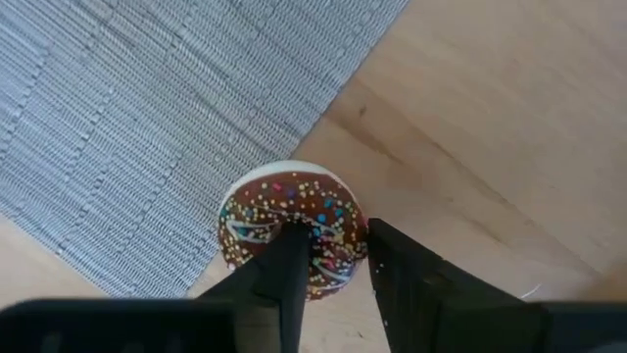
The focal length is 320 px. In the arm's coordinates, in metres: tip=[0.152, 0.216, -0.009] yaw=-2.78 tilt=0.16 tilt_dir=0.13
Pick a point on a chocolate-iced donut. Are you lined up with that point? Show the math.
Chocolate-iced donut: pixel (290, 191)
Spot straight below the gripper: (343, 230)
Gap right in the picture ~ -0.015 m
Gap up in the picture ~ 0.017 m
Picture right, in the arm's axes = (cos(yaw), sin(yaw)) = (cos(-2.78), sin(-2.78)) = (-0.935, -0.354)
Picture up, in the arm's axes = (-sin(yaw), cos(yaw)) = (0.354, -0.935)
Move = gap right * picture right + gap up * picture up = -0.015 * (-0.935, -0.354) + 0.017 * (0.354, -0.935) = (0.020, -0.011) m
New position = tip + move = (0.152, 0.216) + (0.020, -0.011) = (0.172, 0.205) m
Length of the move = sqrt(0.020**2 + (-0.011)**2) = 0.023 m
Lined up (within 0.02 m)? 0.023 >= 0.02, so no
